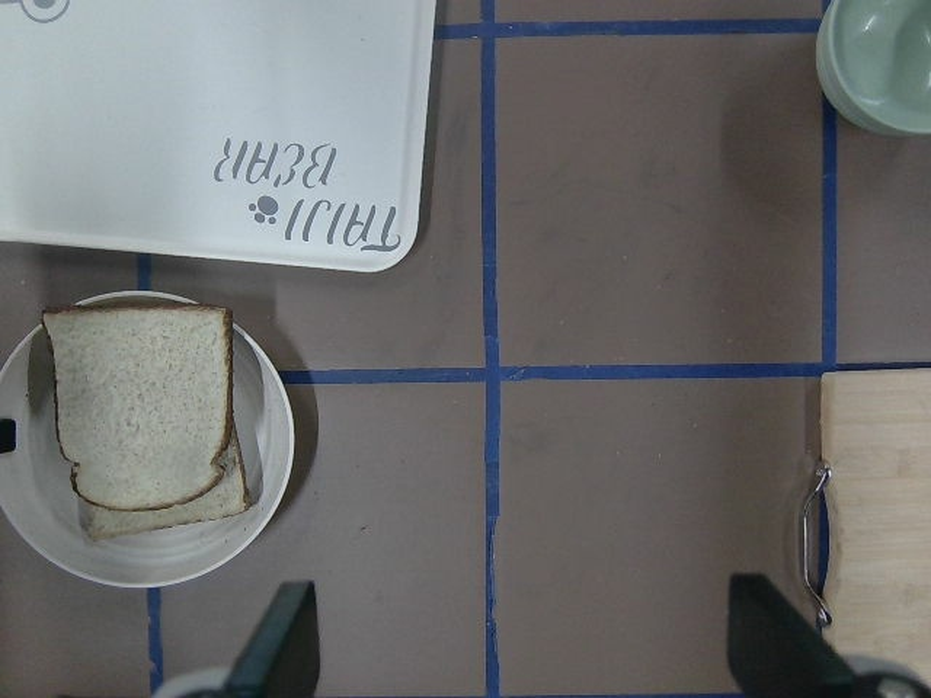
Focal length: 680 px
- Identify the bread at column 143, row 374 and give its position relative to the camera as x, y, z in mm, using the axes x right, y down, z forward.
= (-207, 16, 430)
